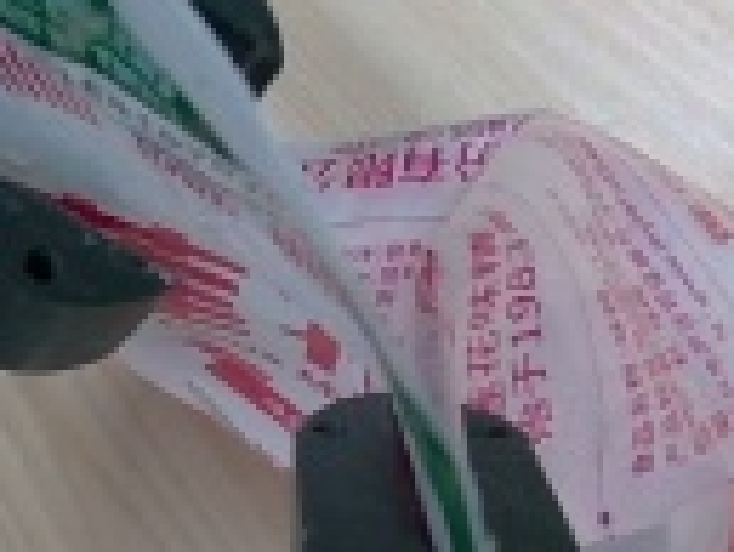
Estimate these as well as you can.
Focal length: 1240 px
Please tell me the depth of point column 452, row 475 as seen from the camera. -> Approximately 8.6 cm.
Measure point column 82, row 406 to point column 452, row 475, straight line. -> Just about 16.6 cm.
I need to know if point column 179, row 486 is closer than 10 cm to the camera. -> Nope
